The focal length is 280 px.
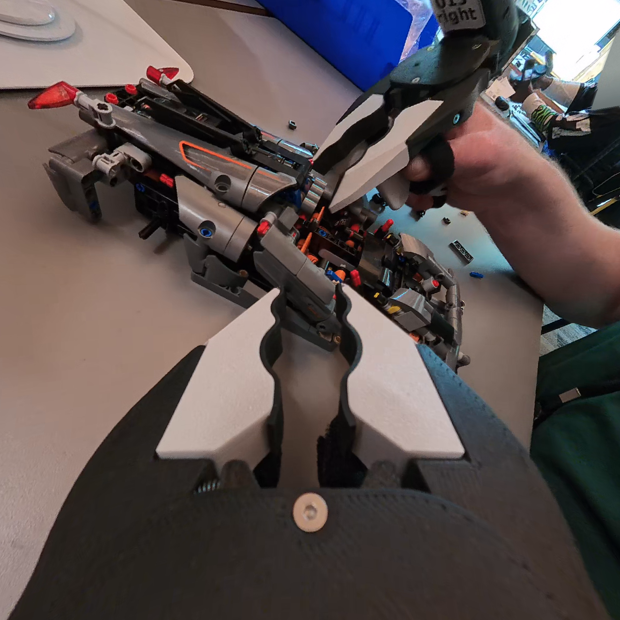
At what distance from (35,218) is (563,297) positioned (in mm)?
499

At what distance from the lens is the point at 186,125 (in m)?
0.15

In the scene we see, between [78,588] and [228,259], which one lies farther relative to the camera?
[228,259]

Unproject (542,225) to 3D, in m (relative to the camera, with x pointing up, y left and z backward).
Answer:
(0.086, -0.237, -0.289)

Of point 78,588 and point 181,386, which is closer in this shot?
point 78,588

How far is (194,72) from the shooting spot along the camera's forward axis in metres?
0.28

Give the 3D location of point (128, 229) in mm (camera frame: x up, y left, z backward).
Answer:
(48, 111, -173)

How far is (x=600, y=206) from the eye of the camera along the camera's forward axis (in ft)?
5.40

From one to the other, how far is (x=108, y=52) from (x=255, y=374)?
1.035ft

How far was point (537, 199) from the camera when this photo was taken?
0.27 meters

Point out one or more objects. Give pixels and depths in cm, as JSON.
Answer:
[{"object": "grey side panel", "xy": [303, 283], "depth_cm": 14.8}]

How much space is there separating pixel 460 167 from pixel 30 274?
11.05 inches

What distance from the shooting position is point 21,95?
187 mm

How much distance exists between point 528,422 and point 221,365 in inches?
11.05

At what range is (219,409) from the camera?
0.07 meters

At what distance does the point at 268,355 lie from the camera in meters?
0.10

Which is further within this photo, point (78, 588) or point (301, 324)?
point (301, 324)

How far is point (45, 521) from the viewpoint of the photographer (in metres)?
0.10
